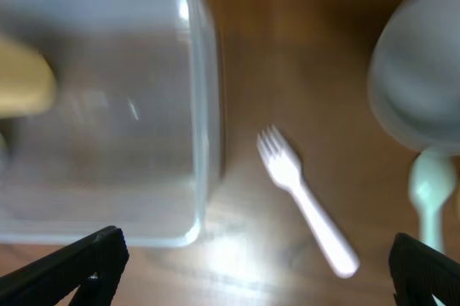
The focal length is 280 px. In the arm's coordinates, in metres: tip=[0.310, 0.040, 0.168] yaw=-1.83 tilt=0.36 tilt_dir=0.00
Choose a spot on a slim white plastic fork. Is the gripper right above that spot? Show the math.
Slim white plastic fork: pixel (279, 158)
Spot straight below the gripper: (272, 173)
Gap right in the image ≈ 0.007 m
Gap up in the image ≈ 0.014 m
Image right, in the arm's axes = (cos(yaw), sin(yaw)) = (cos(-1.83), sin(-1.83)) = (-0.256, -0.967)
Image up, in the arm's axes = (-sin(yaw), cos(yaw)) = (0.967, -0.256)
Move = gap right × image right + gap up × image up = 0.007 × (-0.256, -0.967) + 0.014 × (0.967, -0.256) = (0.012, -0.010) m
New position = tip + move = (0.310, 0.040) + (0.012, -0.010) = (0.322, 0.030) m
Distance to move = √(0.012² + (-0.010)²) = 0.016 m
Lined up (within 0.02 m)? 0.016 < 0.02, so yes
